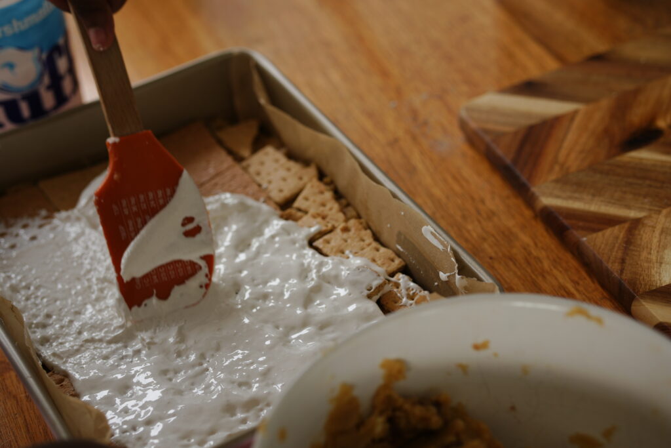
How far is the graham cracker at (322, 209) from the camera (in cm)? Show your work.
Endpoints: (310, 181), (333, 229)
Real span ≈ 3.3 cm
Apparent span = √((333 - 310)² + (229 - 181)²) = 53 px
Focal length ≈ 1560 px
Distance from the camera = focal length · real span / apparent span = 1560 · 3.3 / 53 = 97.1 cm
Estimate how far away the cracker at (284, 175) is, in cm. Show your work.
Endpoints: (259, 149), (299, 192)
Real span ≈ 3.7 cm
Apparent span = √((299 - 259)² + (192 - 149)²) = 59 px
Distance from the camera = focal length · real span / apparent span = 1560 · 3.7 / 59 = 97.8 cm
